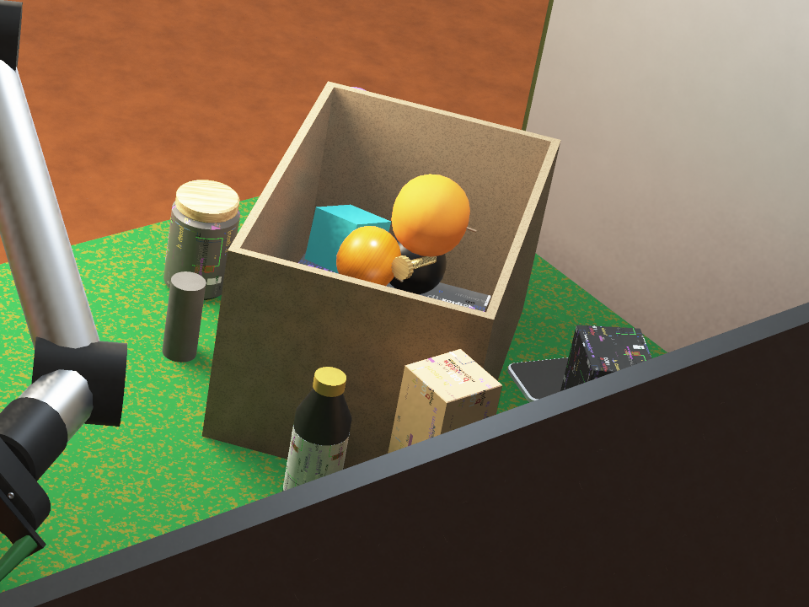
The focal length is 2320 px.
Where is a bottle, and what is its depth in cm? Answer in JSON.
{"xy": [319, 430], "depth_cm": 216.5}
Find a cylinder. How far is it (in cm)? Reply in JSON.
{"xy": [184, 316], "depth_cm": 237.5}
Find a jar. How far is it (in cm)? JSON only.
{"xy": [202, 233], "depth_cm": 245.5}
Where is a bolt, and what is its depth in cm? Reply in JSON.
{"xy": [408, 265], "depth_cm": 233.0}
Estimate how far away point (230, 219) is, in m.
2.468
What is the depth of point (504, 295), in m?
2.219
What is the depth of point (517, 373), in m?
2.475
